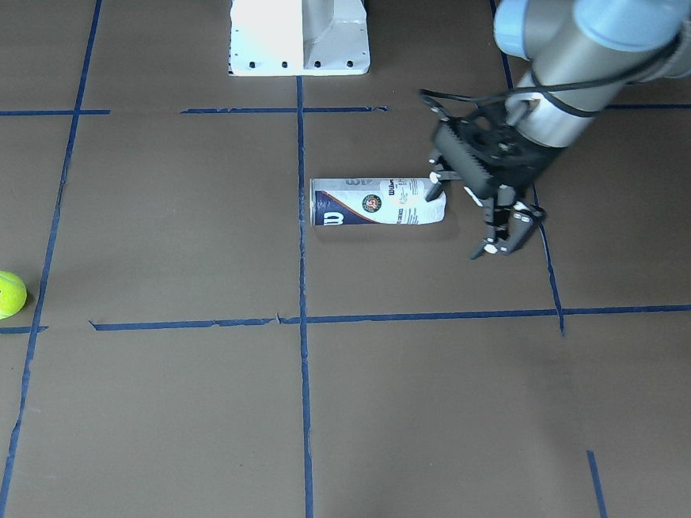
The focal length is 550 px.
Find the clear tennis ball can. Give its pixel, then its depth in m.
(333, 202), 0.843 m
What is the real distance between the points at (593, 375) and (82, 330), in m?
0.76
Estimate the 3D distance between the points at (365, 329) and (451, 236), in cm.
22.0
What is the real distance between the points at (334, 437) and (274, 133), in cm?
52.8
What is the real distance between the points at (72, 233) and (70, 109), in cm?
24.9
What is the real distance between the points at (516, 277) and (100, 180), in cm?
70.7
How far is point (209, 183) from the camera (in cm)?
92.3
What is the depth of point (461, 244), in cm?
90.1
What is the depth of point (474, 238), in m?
0.91
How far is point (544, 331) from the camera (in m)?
0.84
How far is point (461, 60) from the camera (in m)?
1.06
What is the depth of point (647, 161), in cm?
98.4
